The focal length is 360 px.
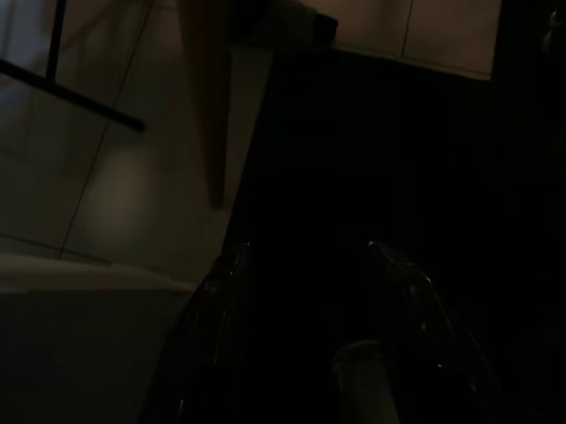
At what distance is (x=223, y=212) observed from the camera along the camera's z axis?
0.758 m

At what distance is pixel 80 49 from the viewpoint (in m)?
0.857

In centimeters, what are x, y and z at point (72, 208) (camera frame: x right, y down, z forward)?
(-47.8, -0.6, 78.0)

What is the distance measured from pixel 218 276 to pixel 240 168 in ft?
2.311

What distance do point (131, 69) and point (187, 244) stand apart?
1.480 feet

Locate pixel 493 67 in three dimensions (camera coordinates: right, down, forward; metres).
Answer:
(0.484, -0.339, 0.828)

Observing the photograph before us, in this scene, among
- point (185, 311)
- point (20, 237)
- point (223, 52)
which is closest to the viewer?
point (185, 311)

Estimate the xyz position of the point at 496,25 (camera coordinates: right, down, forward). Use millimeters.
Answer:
(508, -453, 856)

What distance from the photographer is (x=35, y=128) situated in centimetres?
82.6

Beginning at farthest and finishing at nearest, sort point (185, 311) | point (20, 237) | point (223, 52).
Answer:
point (20, 237) → point (223, 52) → point (185, 311)

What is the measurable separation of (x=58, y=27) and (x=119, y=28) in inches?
9.09

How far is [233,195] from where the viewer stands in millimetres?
763

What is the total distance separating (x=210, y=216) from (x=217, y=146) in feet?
0.907

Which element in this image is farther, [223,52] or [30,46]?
[30,46]

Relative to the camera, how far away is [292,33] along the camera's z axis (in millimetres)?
789

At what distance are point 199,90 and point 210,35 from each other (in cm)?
7.3

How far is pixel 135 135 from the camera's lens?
80.7cm

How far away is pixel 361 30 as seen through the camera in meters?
0.857

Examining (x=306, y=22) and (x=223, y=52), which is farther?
(x=306, y=22)

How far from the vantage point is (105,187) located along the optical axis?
787 millimetres

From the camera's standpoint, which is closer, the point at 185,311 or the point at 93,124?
the point at 185,311

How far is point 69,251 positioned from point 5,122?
366mm

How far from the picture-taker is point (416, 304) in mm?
77
